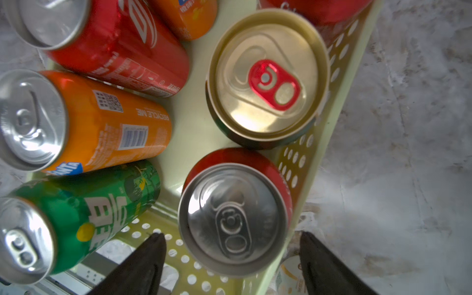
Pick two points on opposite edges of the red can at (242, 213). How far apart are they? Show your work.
True size ≈ 5.5 cm
Endpoints: (180, 199), (289, 224)
Size in the image = √((289 - 180)² + (224 - 199)²) = 112 px
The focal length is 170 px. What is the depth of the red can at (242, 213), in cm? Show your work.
Distance = focal length × true size / size in the image = 170 × 5.5 / 112 = 8.3 cm
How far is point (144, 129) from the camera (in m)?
0.14
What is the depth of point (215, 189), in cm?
8.2
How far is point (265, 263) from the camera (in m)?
0.08
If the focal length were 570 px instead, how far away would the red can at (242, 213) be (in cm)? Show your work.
Distance = focal length × true size / size in the image = 570 × 5.5 / 112 = 28.0 cm
